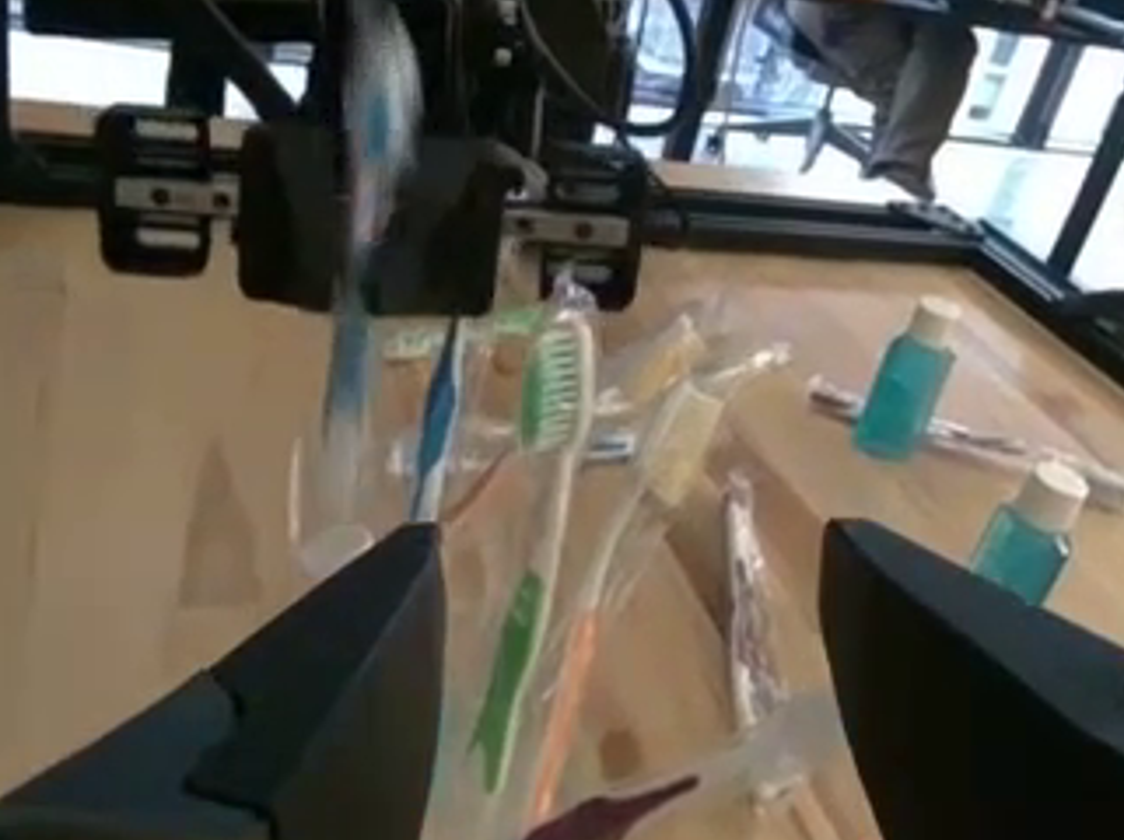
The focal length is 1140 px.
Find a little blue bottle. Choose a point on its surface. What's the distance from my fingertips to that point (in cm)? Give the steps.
Where the fingertips would meet: at (654, 557), depth ≈ 10.9 cm
Little blue bottle: at (915, 365), depth ≈ 59.5 cm
Forward = object depth - fingertip depth = 59.5 - 10.9 = 48.6 cm
Right of the fingertips ≈ 18.5 cm
Down from the fingertips ≈ -1.8 cm
Distance = sqrt(forward^2 + right^2 + down^2) = sqrt(48.6^2 + 18.5^2 + (-1.8)^2) = 52.0 cm
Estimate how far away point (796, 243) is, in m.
0.86
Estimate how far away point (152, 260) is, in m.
0.39
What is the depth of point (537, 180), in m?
0.39
